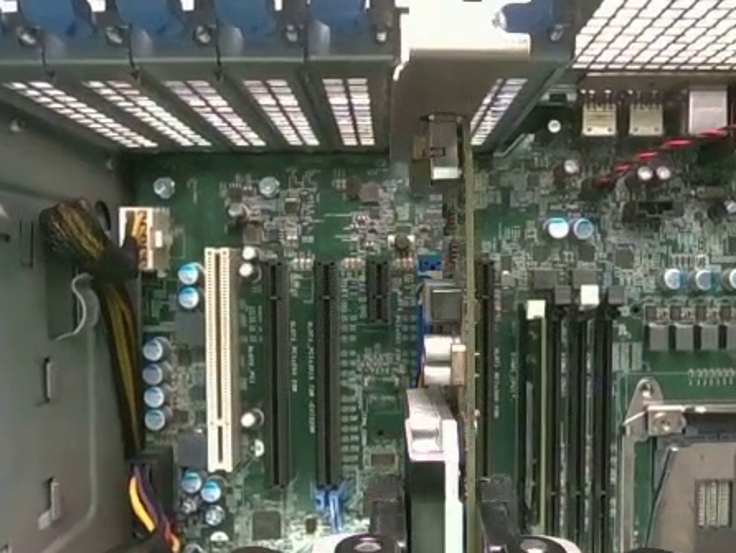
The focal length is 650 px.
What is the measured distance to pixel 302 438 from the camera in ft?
0.851

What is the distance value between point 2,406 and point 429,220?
0.520 ft

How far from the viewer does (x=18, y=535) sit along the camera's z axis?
0.621 ft

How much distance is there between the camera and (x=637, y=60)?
0.208 m

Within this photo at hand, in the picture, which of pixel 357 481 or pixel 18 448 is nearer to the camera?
pixel 18 448

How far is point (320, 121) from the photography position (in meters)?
0.212

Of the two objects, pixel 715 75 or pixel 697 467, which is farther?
pixel 697 467

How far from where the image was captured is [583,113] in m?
0.241

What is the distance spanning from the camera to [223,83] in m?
0.170

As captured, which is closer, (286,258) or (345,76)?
(345,76)

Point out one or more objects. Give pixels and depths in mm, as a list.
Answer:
- empty processor socket (713, 497): 253 mm

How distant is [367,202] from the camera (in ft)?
0.848

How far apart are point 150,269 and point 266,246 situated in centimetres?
4.4

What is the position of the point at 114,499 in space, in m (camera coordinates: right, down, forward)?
(-0.097, 0.086, 0.250)

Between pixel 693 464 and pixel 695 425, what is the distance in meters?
0.016

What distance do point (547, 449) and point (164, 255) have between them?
6.63 inches

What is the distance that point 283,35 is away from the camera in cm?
15.1

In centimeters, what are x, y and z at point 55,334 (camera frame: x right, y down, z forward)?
(-10.0, 1.9, 21.2)
